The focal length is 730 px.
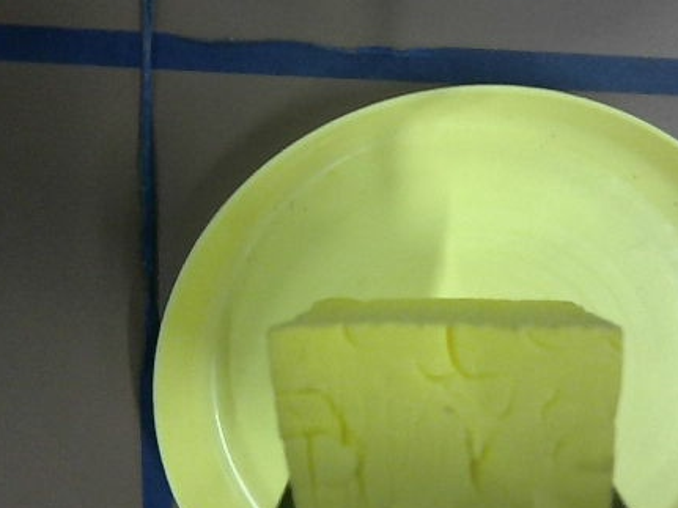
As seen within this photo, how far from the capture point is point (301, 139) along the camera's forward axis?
0.22 metres

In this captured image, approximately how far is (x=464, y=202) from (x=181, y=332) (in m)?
0.10

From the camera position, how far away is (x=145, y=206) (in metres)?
0.24

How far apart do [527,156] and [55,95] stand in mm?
150

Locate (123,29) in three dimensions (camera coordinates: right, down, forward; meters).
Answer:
(-0.067, -0.070, 0.229)

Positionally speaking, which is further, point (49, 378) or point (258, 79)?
point (49, 378)

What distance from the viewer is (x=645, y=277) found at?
0.23 meters

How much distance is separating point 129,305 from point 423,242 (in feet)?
0.33

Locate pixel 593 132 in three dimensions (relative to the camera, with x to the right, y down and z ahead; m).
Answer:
(0.078, -0.037, 0.216)

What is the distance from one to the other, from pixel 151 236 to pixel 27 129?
0.168ft

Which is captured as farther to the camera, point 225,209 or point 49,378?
point 49,378

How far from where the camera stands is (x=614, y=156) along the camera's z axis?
0.22m

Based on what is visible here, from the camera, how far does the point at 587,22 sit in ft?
0.72

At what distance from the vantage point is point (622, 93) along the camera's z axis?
0.23 metres

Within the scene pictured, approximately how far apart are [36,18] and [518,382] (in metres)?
0.19

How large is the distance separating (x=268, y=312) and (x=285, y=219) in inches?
1.28

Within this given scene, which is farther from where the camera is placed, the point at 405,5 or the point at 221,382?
the point at 221,382

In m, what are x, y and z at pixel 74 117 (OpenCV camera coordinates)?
(-0.084, -0.044, 0.236)

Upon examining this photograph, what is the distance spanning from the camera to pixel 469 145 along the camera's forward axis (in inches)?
8.73

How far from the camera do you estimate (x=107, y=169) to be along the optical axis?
0.785ft

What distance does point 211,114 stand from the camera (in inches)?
9.22
